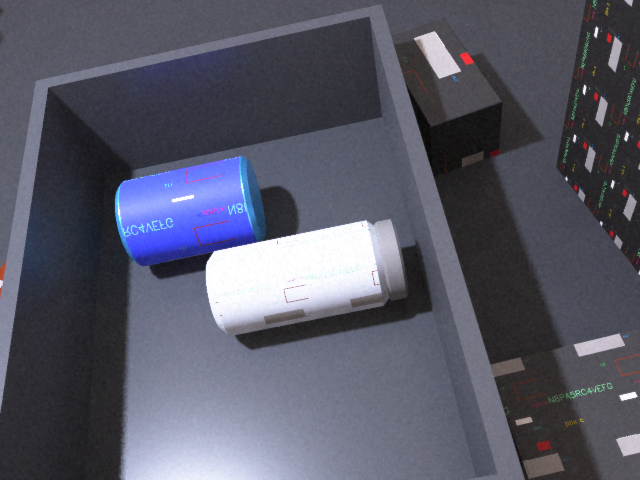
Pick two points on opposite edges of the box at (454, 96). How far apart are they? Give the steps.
Actual size ≈ 13.5 cm
Edge pixels: (432, 22), (474, 162)
Apparent size = √((474 − 432)² + (162 − 22)²) = 146 px
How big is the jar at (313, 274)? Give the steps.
Actual size ≈ 14.4 cm
Edge pixels: (208, 296), (402, 257)
Apparent size = √((402 − 208)² + (296 − 257)²) = 198 px
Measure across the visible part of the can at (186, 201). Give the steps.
Actual size ≈ 7.1 cm
Edge pixels: (180, 169), (198, 254)
Apparent size = √((198 − 180)² + (254 − 169)²) = 87 px
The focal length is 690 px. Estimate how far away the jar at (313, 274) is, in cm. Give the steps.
Distance from the camera = focal length × actual size ÷ apparent size = 690 × 14.4 ÷ 198 = 50.2 cm
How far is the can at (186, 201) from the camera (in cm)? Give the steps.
Distance from the camera = focal length × actual size ÷ apparent size = 690 × 7.1 ÷ 87 = 56.3 cm
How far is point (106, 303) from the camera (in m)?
0.590
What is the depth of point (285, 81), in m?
0.611
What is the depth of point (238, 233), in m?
0.556
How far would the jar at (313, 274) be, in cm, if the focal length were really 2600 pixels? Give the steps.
Distance from the camera = focal length × actual size ÷ apparent size = 2600 × 14.4 ÷ 198 = 189.1 cm
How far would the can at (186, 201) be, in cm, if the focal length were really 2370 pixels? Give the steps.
Distance from the camera = focal length × actual size ÷ apparent size = 2370 × 7.1 ÷ 87 = 193.4 cm
